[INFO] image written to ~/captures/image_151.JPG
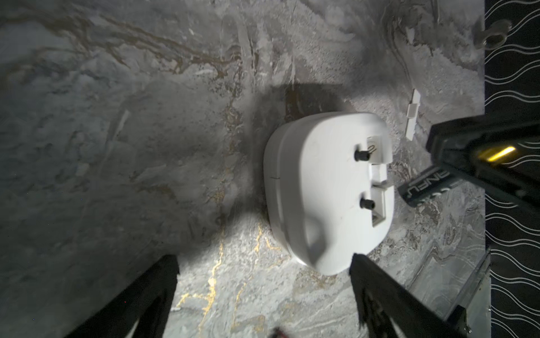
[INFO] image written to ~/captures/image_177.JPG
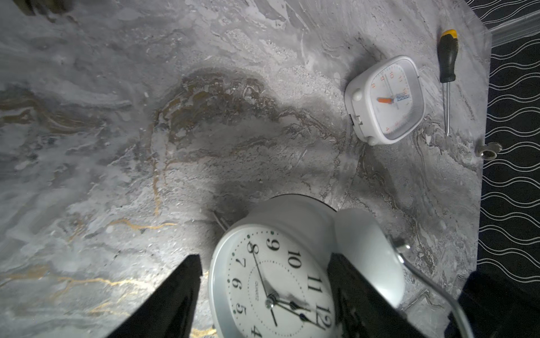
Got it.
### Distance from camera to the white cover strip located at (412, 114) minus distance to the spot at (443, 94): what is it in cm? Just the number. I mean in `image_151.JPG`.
-4.3

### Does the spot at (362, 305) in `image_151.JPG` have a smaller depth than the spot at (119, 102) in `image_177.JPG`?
yes

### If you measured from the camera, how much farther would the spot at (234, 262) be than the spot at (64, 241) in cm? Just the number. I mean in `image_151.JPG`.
3.9

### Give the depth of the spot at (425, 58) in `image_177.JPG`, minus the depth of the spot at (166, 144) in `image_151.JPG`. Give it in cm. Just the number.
25.5

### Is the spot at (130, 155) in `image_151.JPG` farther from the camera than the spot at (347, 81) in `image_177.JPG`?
no

